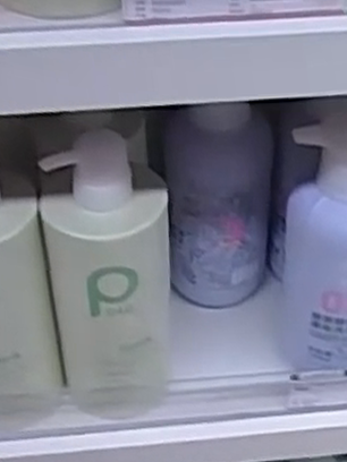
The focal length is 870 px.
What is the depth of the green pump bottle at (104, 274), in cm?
57.0
